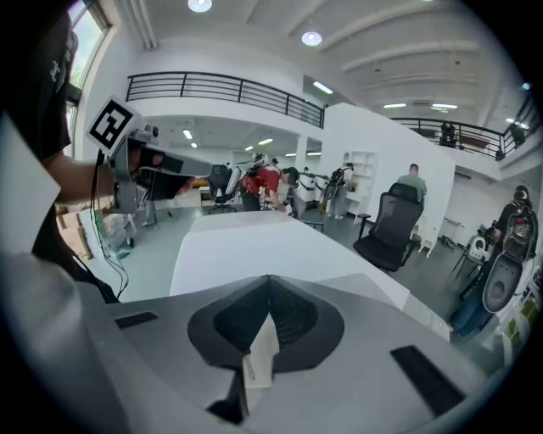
What's the distance from my viewpoint to the spot at pixel (254,184)? Roughly is fine. 1.5 m.
Which is more close to camera, the spot at pixel (282,104) or the spot at pixel (273,222)? The spot at pixel (273,222).
The spot at pixel (249,219) vs the spot at pixel (369,141), which is nearer the lens? The spot at pixel (249,219).
